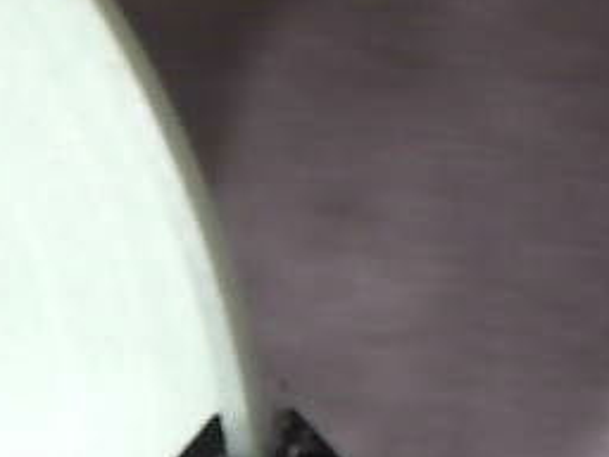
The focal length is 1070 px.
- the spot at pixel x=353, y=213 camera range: 209 mm
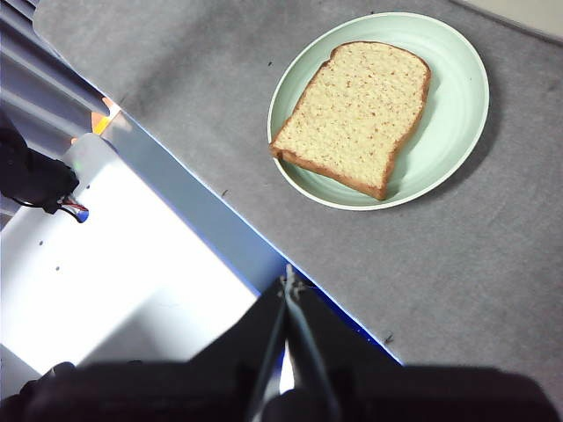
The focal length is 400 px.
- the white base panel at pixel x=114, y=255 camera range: 466 mm
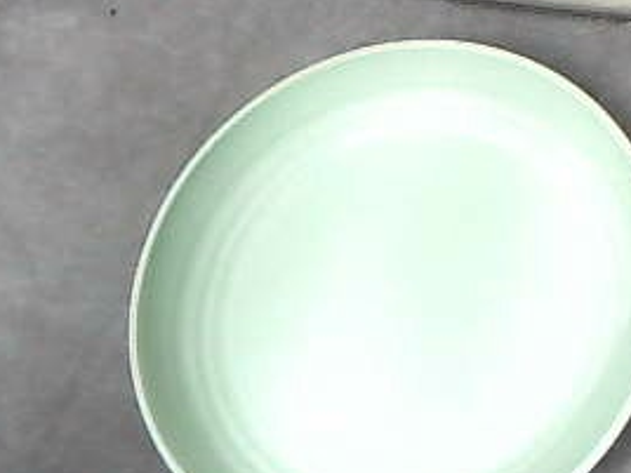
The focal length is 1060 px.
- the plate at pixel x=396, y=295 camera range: 395 mm
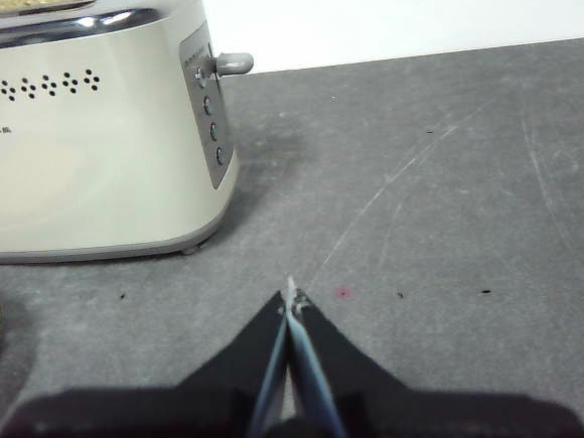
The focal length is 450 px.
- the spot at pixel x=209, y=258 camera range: 353 mm
